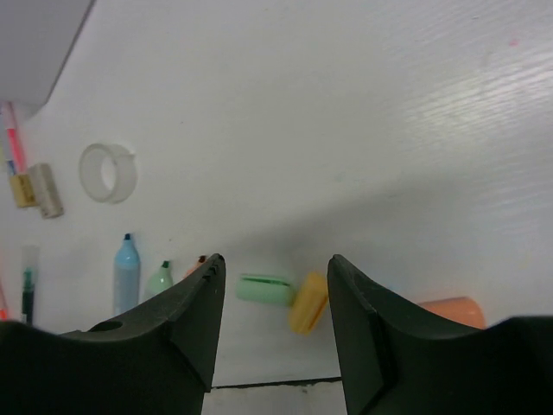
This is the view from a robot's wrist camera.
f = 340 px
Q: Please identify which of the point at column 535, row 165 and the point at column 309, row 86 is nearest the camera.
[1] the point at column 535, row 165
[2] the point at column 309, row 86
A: [1] the point at column 535, row 165
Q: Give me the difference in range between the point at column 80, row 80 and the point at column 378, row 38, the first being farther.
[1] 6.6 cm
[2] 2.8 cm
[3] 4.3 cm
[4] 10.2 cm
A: [4] 10.2 cm
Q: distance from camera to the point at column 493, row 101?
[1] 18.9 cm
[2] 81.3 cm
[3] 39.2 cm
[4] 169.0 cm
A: [1] 18.9 cm
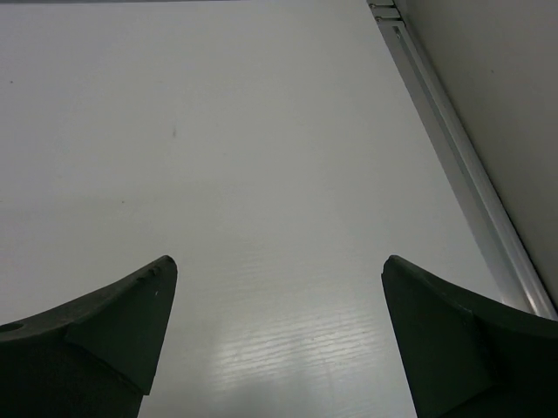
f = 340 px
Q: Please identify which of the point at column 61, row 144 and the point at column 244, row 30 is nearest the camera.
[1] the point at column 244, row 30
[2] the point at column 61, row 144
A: [2] the point at column 61, row 144
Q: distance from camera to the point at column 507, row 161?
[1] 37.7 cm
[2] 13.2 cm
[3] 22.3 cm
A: [1] 37.7 cm
